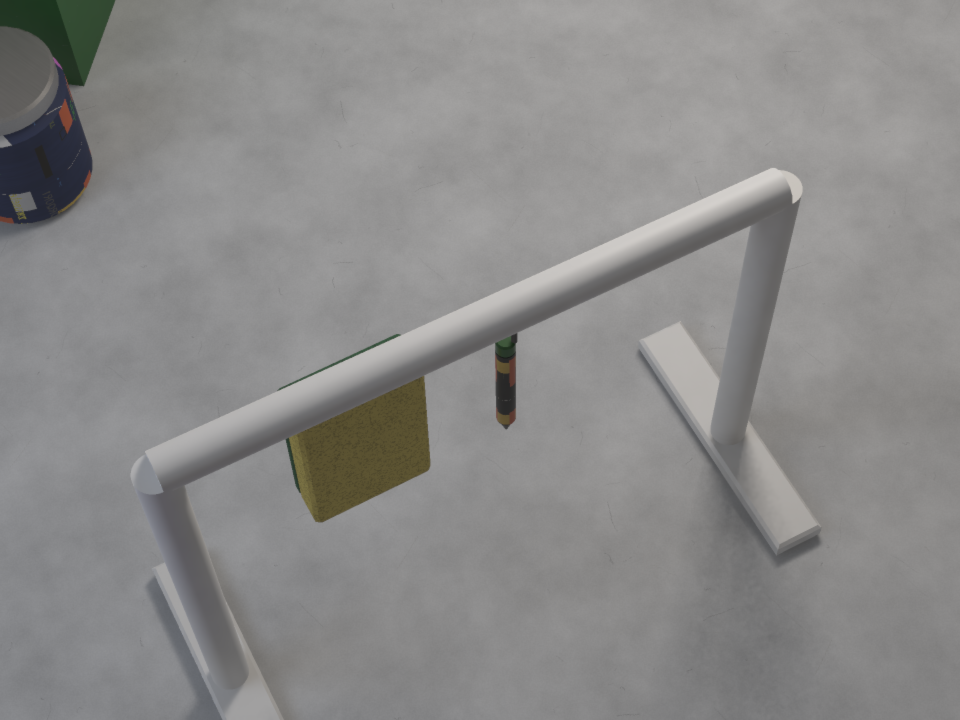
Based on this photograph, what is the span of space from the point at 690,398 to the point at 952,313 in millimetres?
182

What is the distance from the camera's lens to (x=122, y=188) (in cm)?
119.4

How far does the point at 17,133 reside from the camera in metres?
1.104

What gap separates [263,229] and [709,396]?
31.1 cm

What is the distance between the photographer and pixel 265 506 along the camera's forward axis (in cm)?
107.5

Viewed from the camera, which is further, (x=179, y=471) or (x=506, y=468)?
(x=506, y=468)

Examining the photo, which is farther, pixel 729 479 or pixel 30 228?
pixel 30 228

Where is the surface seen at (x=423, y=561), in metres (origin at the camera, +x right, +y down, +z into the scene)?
(-0.033, 0.118, 1.056)

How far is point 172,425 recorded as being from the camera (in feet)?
3.621

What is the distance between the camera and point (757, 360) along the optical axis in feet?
3.260

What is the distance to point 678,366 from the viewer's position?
3.626ft

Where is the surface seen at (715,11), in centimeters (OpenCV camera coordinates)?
(16.5, -24.4, 126.3)

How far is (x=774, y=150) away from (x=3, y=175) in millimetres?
500

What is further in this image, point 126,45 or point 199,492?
point 126,45

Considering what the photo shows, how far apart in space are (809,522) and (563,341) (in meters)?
0.192

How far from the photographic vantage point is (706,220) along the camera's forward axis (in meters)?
0.849

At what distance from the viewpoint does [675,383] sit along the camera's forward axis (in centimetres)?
109.9
